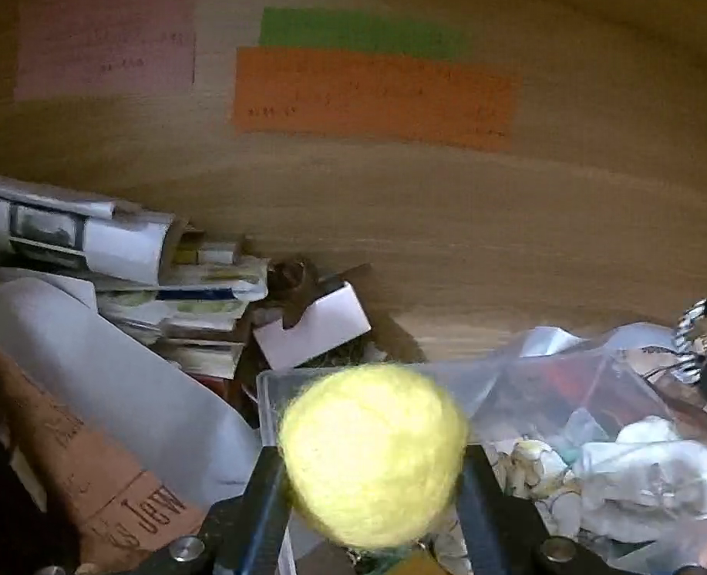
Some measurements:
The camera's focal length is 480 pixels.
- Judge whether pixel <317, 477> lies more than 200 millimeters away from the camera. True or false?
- false
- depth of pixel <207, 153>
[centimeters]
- 32.1 centimeters
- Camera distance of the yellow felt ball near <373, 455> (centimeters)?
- 9.7 centimeters
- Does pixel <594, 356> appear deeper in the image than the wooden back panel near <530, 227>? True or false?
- false
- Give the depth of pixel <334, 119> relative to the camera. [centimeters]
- 32.3 centimeters
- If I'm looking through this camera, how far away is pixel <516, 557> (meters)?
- 0.070 meters
